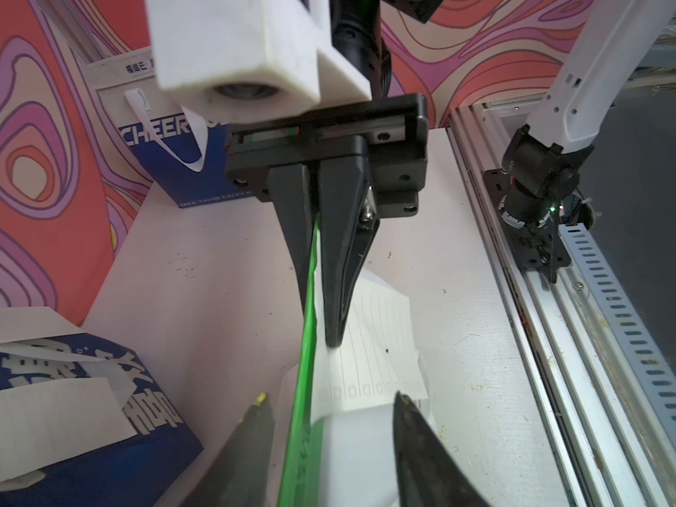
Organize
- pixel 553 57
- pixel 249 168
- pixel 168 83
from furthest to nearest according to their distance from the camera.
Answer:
pixel 553 57
pixel 249 168
pixel 168 83

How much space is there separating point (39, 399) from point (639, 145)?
0.892m

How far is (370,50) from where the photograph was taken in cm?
16.3

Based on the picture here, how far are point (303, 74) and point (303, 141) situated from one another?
0.206 ft

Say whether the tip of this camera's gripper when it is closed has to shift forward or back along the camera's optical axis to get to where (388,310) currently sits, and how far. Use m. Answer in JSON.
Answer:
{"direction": "forward", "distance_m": 0.100}

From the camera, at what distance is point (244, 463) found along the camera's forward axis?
67mm

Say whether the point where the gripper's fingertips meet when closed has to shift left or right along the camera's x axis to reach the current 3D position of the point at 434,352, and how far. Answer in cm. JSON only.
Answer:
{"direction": "right", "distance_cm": 13.4}

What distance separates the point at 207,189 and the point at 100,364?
36.2 centimetres

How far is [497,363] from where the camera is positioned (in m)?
0.375

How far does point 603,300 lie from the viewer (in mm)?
396

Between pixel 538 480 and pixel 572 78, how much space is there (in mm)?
407

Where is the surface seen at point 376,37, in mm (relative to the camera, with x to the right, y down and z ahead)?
(23, -122, 170)

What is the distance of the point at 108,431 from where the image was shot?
247 millimetres

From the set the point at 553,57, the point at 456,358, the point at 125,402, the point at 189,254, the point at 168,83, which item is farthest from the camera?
the point at 553,57

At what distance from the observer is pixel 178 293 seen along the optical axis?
504mm

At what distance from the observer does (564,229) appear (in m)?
0.461

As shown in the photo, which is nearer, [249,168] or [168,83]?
[168,83]

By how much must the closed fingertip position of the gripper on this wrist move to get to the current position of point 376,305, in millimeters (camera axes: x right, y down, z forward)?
(28, -18, 91)

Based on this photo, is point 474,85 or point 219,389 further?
point 474,85

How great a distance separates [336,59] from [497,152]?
0.580 metres

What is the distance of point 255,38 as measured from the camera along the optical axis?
6.1cm

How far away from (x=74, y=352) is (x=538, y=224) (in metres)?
0.651

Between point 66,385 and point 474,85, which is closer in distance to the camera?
point 66,385

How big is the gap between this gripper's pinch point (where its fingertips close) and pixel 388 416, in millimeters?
73

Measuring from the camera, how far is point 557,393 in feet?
1.153

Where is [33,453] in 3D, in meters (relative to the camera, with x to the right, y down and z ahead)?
(-0.218, 0.134, 0.198)

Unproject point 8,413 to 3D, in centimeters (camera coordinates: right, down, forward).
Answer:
(-24.0, 10.9, 20.0)
